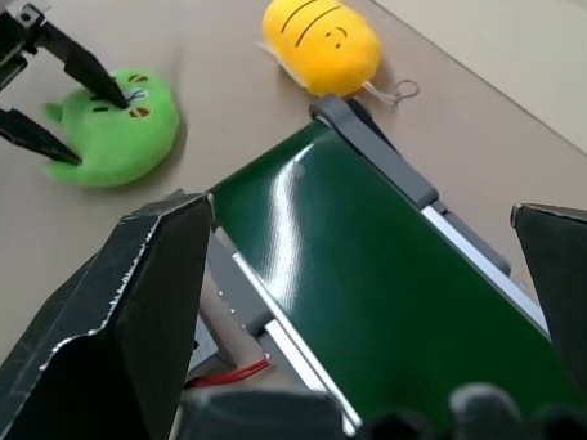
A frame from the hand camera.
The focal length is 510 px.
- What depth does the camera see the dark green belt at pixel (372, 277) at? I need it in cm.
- Roughly 22.0 cm from the viewpoint.
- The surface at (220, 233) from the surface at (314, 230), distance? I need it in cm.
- 4.5 cm
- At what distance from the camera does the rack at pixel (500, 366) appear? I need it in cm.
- This image doesn't seem to have a rack in it.
